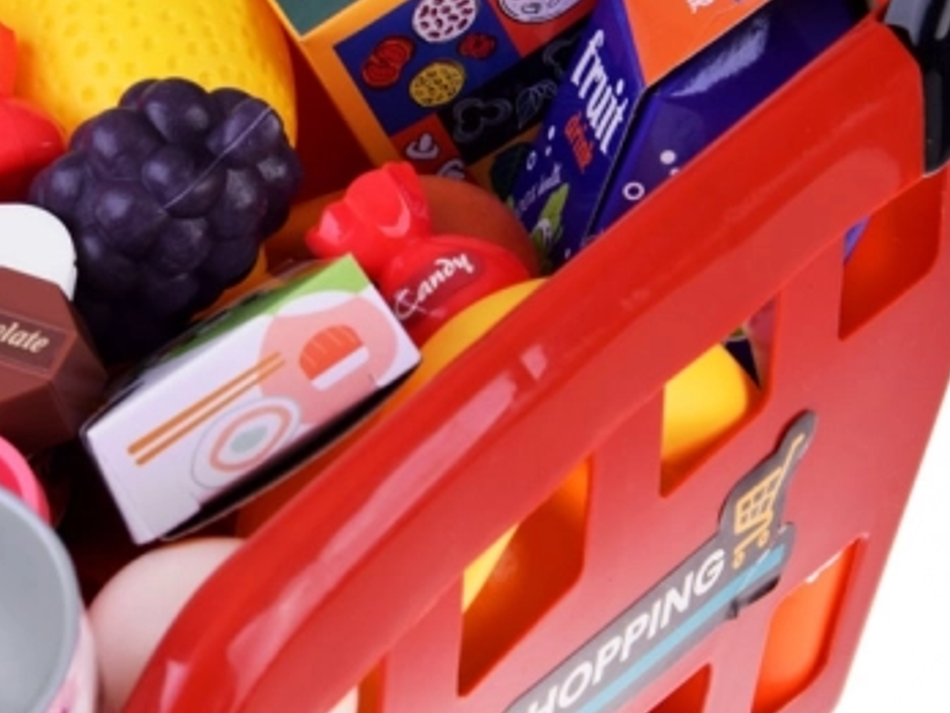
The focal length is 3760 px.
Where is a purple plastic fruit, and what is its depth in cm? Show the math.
Pixel: (167, 206)
Edge pixels: (91, 329), (241, 91)
Span in pixels = sqrt((241 - 91)^2 + (329 - 91)^2) = 281 px
Actual span ≈ 4.5 cm
Distance = focal length * actual span / span in pixels = 3760 * 4.5 / 281 = 60.2 cm
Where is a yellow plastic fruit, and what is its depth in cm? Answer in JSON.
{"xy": [132, 6], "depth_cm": 63.5}
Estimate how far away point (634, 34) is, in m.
0.610
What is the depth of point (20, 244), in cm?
59.9
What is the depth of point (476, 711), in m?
0.562
